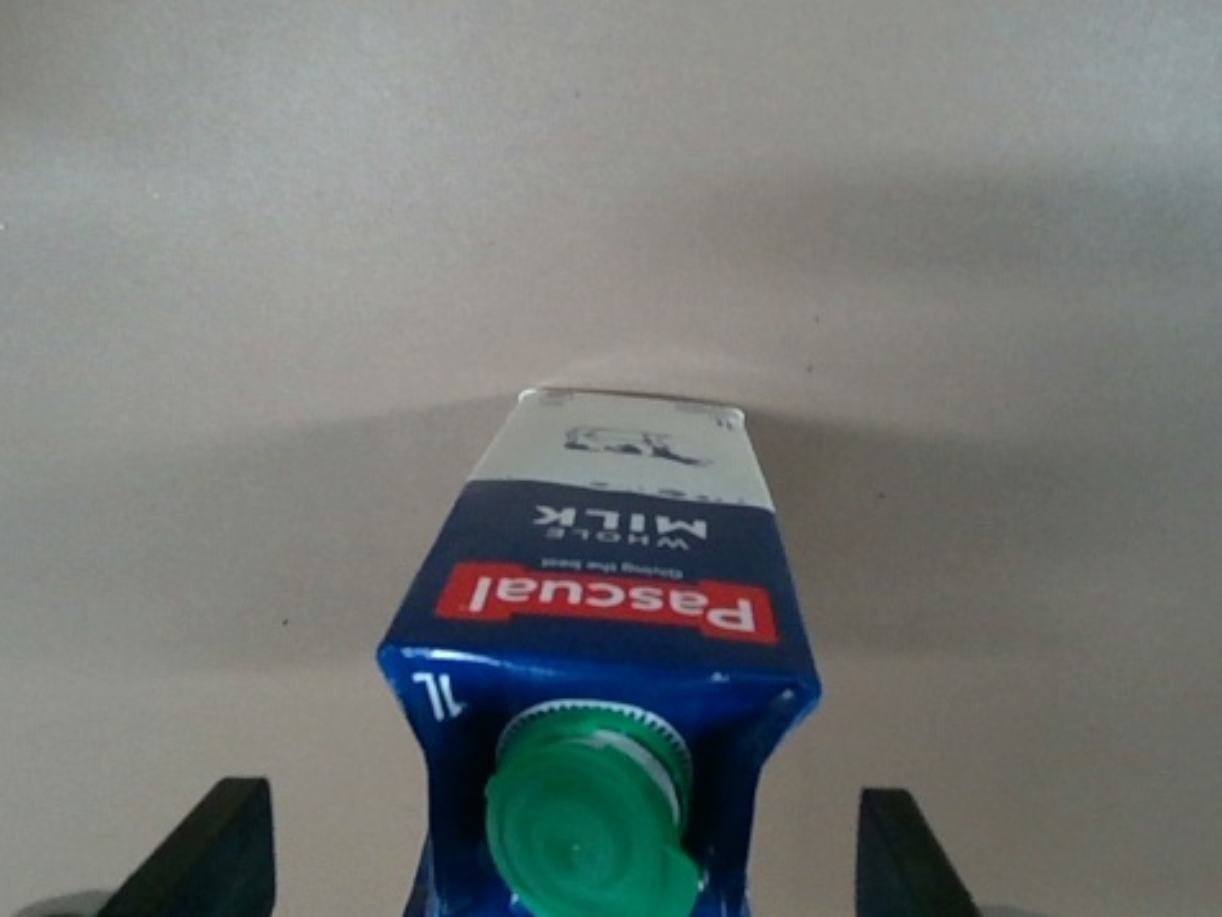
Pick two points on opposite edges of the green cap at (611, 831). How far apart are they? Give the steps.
Real span ≈ 2.8 cm
Edges: (488, 838), (680, 828)
Span in the image = √((680 - 488)² + (838 - 828)²) = 192 px
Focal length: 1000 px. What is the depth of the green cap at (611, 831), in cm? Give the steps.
Distance = focal length · real span / span in the image = 1000 · 2.8 / 192 = 14.6 cm
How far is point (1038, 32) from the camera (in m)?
0.299
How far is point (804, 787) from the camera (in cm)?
37.3
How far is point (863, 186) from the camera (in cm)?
31.3
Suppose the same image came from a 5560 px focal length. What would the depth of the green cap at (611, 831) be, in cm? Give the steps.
Distance = focal length · real span / span in the image = 5560 · 2.8 / 192 = 81.1 cm
